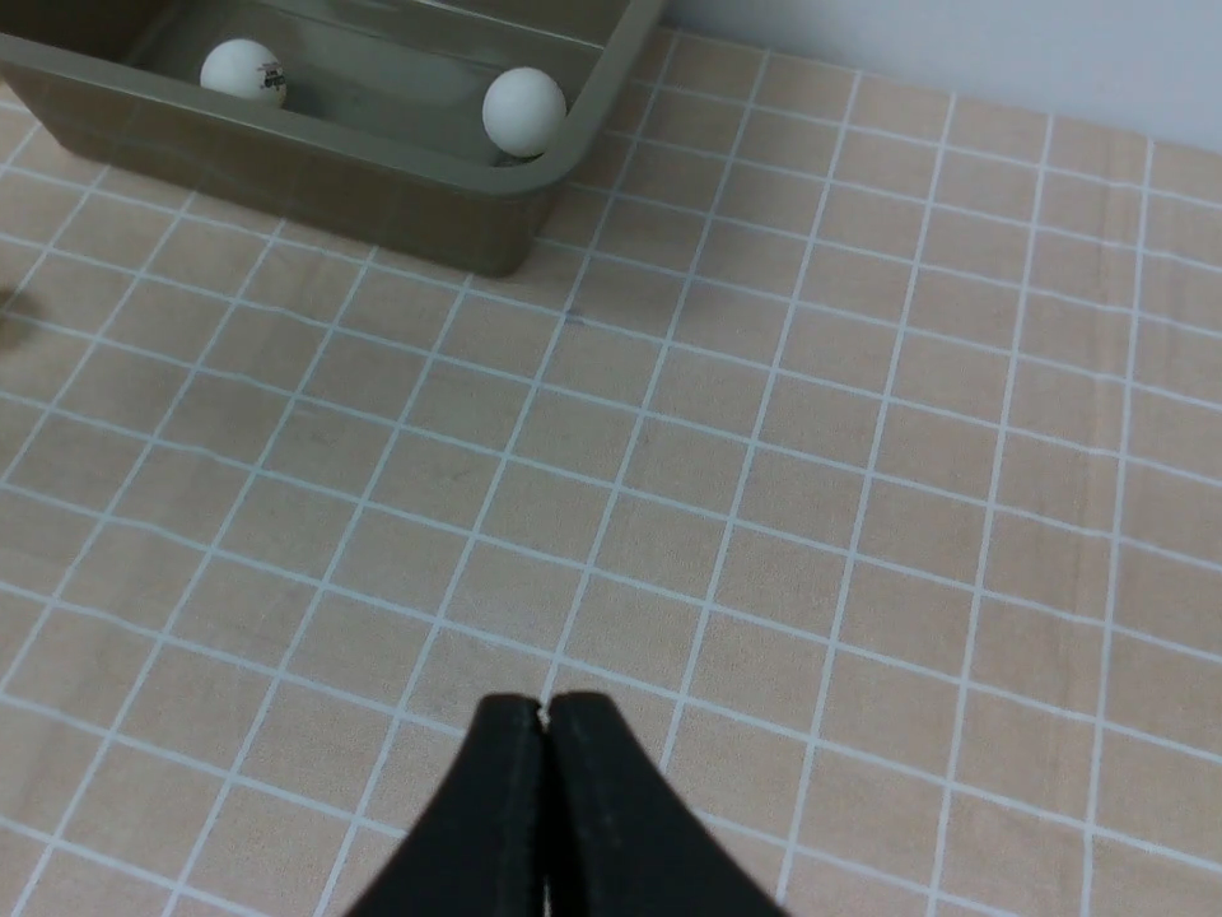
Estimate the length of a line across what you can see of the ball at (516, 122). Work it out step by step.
True span ≈ 4.0 cm
Opposite edges: (501, 150), (543, 73)
Span in the image = √((543 − 501)² + (150 − 73)²) = 88 px
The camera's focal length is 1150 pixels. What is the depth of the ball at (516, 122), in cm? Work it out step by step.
Distance = focal length × true span ÷ span in the image = 1150 × 4.0 ÷ 88 = 52.3 cm
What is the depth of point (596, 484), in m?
0.469
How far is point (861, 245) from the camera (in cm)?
53.4
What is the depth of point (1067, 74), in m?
0.561
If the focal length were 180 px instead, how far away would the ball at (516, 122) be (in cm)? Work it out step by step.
Distance = focal length × true span ÷ span in the image = 180 × 4.0 ÷ 88 = 8.2 cm
